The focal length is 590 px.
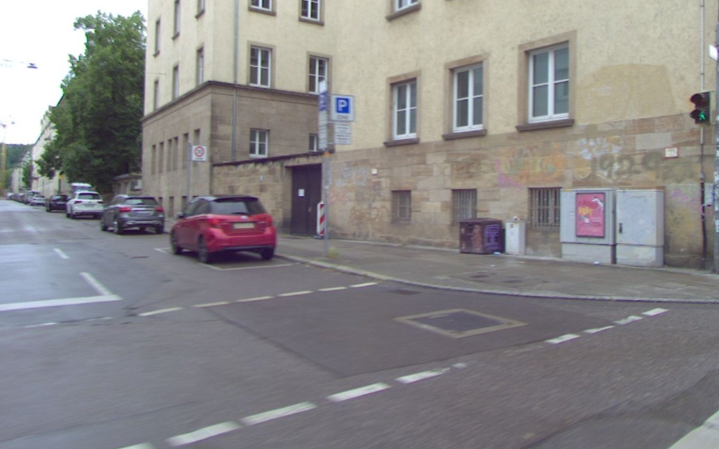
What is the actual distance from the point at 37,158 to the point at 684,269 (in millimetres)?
66311

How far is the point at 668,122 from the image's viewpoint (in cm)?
1147

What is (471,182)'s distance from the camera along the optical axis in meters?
15.4

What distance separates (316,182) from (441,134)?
21.7ft

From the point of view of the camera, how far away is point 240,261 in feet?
42.0

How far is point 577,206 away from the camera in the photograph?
1259 centimetres

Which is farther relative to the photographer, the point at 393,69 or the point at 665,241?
the point at 393,69

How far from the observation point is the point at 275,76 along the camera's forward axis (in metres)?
29.4

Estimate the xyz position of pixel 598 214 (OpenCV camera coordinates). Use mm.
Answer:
(4872, -213, 12214)

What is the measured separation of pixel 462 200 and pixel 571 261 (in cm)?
447

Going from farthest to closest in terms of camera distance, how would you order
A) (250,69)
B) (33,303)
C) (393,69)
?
(250,69), (393,69), (33,303)

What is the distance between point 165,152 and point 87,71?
19.3 metres

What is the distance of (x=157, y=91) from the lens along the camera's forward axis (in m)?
37.9

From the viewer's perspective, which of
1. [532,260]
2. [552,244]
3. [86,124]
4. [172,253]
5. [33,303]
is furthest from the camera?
[86,124]

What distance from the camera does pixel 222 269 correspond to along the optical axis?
38.5 ft

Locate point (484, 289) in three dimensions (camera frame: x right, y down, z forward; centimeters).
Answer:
(186, 92, 892)

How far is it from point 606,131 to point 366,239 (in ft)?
27.4

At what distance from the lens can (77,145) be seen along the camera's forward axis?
152ft

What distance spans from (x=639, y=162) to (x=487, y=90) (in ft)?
14.2

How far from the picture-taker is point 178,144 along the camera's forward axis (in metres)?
32.4

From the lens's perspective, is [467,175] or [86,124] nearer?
[467,175]

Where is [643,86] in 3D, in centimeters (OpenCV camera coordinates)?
(567, -266, 1181)

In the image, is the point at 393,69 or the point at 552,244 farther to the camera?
the point at 393,69
